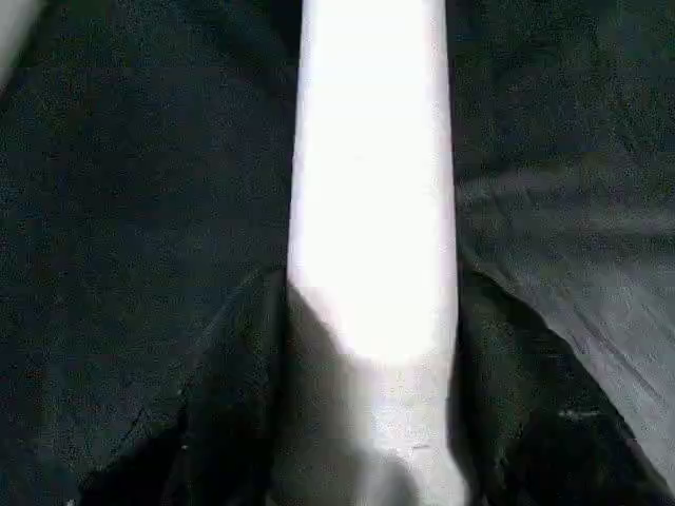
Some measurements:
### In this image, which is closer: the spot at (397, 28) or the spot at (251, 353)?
the spot at (251, 353)

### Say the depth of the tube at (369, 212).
9.1 centimetres

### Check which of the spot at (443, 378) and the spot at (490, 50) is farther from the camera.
the spot at (490, 50)

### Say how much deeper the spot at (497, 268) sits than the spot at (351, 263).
8.0 centimetres

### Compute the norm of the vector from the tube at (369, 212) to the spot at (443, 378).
3.7 centimetres

